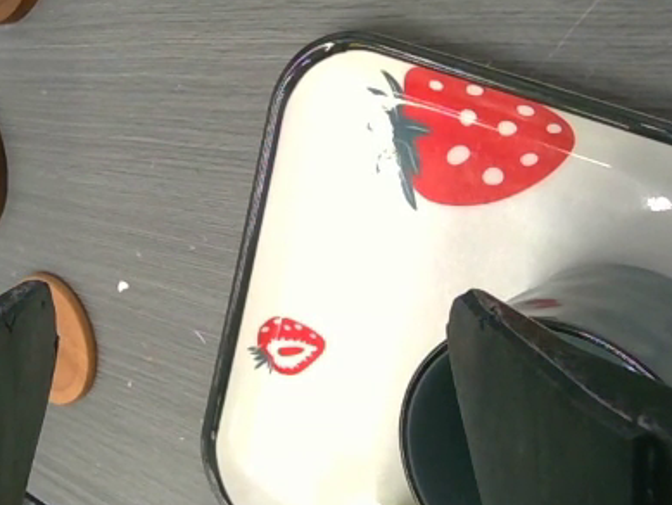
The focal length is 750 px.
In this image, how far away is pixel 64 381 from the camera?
1.603 feet

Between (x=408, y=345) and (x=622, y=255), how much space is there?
101mm

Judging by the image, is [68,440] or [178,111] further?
[68,440]

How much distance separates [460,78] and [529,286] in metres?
0.085

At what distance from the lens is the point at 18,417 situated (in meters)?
0.124

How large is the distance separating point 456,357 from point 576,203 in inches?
6.09

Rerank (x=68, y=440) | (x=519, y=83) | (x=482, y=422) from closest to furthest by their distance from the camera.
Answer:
(x=482, y=422) → (x=519, y=83) → (x=68, y=440)

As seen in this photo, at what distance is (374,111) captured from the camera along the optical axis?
12.56 inches

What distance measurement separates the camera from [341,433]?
0.369m

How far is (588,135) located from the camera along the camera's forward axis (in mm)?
271

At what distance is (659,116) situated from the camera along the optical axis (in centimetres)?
26.6

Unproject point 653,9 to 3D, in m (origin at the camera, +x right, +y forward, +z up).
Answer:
(0.107, 0.259, 0.083)

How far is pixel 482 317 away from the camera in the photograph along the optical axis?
0.427 ft

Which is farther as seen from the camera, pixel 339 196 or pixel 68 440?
pixel 68 440

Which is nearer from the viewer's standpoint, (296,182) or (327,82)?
(327,82)

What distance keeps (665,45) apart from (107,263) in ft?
1.059

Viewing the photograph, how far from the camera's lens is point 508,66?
28.9 centimetres

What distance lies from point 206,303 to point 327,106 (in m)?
0.139

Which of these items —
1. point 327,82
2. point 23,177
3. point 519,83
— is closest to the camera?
point 519,83

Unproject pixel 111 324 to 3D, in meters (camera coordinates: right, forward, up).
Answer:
(-0.141, 0.459, -0.045)

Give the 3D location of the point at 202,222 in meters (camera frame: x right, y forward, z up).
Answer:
(-0.072, 0.397, 0.016)

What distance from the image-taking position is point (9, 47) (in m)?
0.460

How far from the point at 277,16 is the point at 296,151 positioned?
6.3 cm
